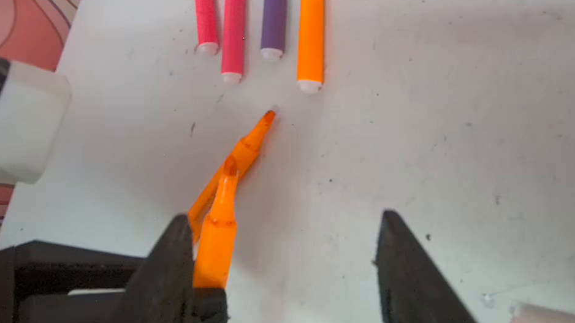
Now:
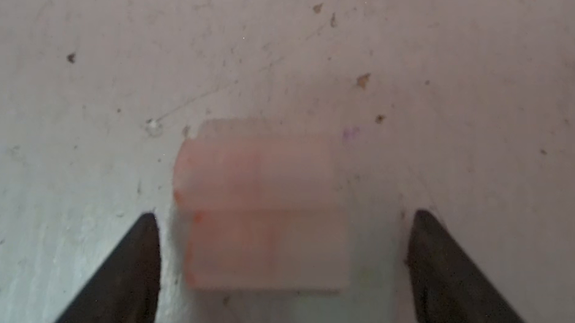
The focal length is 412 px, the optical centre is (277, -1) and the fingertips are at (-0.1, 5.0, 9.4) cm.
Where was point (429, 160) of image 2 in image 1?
out of view
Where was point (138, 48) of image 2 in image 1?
[472, 240]
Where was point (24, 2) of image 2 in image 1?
[397, 195]
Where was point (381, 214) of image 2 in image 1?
out of view
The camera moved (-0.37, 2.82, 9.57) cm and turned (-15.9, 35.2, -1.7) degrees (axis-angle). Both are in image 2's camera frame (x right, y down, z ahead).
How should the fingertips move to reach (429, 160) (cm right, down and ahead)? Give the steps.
Same point in image 1: out of view, so can't triangulate
Depth ≈ 10.0 cm
Right of the camera ≈ 3.7 cm
Down from the camera ≈ 3.6 cm
From the fingertips = (right, down, depth) − fingertips = (3.7, 3.6, 10.0) − (-0.1, 5.0, 9.4) = (3.8, -1.4, 0.6) cm
Between the fingers? maybe
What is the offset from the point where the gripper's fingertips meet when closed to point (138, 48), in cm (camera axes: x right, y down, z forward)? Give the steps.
Same point in image 1: (472, 240)
Lens distortion: small
With the camera's turn undone = (472, 240) rotated by (15.9, -35.2, 1.7) degrees = (194, 92)
Disparity in x = 194 − 138 = 56 px
Pixels from centre = 194 − 277 = -83 px
Depth = (focal length × move right − pixels from centre × move ahead) / disparity = (412 × (-0.37) − (-83) × 9.57) / 56 = (-152.44 − (-794.31)) / 56 = 641.87 / 56 = 11.5 cm
Right of the camera = (x − centre x) × depth / focal length = (138 − 277) × 11.5 / 412 = -3.9 cm
Down from the camera = (y − centre y) × depth / focal length = (48 − (-1)) × 11.5 / 412 = 1.4 cm
From the fingertips = (right, down, depth) − fingertips = (-3.9, 1.4, 11.5) − (-0.1, 5.0, 9.4) = (-3.8, -3.6, 2.1) cm
Between the fingers? no
